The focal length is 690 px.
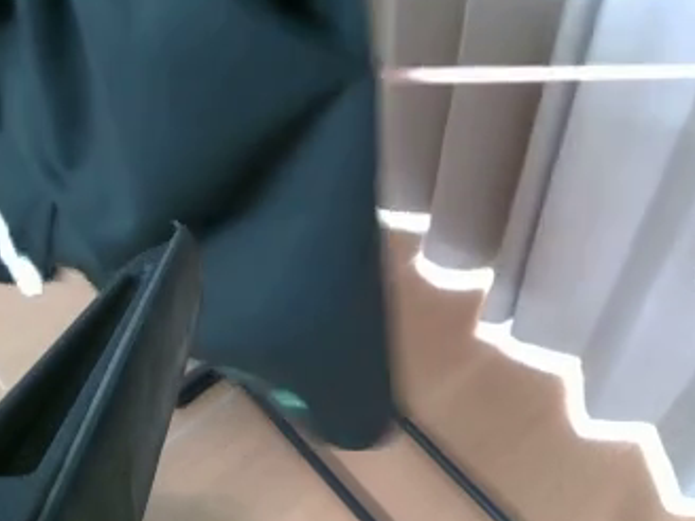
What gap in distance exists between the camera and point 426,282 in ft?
4.424

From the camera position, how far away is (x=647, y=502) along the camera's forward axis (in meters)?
1.072

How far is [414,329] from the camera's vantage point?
4.212 feet

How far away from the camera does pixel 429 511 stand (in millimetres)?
1076

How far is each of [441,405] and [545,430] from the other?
7.35 inches

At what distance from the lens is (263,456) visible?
1133 millimetres

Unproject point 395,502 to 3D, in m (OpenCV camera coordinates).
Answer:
(0.080, 0.396, 1.087)

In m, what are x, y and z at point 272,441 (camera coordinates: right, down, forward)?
(-0.124, 0.307, 1.150)

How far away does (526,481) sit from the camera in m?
1.100

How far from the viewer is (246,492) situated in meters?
1.094

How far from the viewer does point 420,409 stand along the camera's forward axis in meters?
1.182

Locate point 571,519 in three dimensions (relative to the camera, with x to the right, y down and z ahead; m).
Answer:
(0.365, 0.422, 1.058)

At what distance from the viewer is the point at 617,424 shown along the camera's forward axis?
1.160 m
